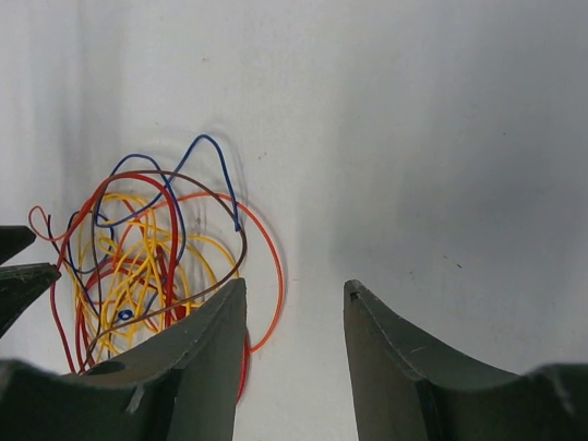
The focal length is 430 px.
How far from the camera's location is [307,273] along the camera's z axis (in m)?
0.198

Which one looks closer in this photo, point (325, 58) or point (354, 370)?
point (354, 370)

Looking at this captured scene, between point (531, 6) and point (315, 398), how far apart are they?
6.99 inches

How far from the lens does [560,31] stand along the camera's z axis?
0.130 meters

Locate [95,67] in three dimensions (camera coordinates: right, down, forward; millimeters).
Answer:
(-139, -107, 303)

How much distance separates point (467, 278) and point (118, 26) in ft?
0.863

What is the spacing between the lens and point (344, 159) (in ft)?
0.595

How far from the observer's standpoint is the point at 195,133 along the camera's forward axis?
240 mm

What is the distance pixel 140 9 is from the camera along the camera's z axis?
265 millimetres

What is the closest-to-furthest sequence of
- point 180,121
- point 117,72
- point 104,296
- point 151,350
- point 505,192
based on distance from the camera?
point 151,350 → point 505,192 → point 180,121 → point 117,72 → point 104,296

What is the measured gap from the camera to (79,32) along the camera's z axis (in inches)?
12.34

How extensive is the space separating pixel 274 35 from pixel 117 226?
17.3 centimetres

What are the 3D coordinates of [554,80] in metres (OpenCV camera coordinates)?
(0.081, -0.043, 0.132)

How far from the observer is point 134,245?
282 mm

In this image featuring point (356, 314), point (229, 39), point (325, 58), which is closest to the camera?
point (356, 314)

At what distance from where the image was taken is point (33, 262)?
404mm

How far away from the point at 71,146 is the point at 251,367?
0.758ft

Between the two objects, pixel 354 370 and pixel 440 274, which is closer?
pixel 354 370

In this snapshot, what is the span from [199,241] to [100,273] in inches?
4.61

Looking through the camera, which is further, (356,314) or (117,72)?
(117,72)

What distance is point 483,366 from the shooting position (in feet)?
0.244

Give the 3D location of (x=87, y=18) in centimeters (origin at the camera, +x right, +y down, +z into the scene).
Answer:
(-14.5, -14.2, 30.4)

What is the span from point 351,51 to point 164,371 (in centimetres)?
14.8
